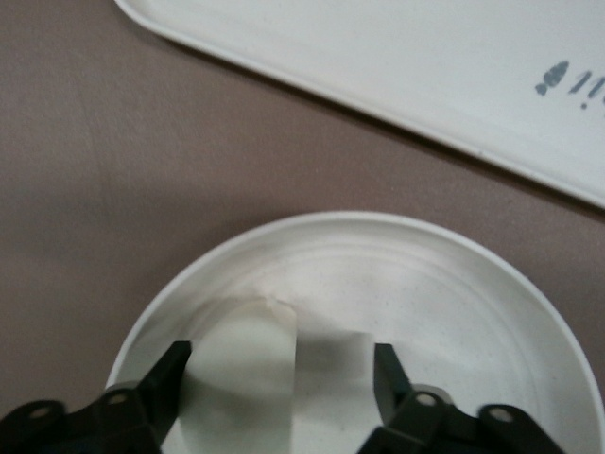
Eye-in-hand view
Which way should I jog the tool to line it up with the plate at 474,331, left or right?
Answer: right
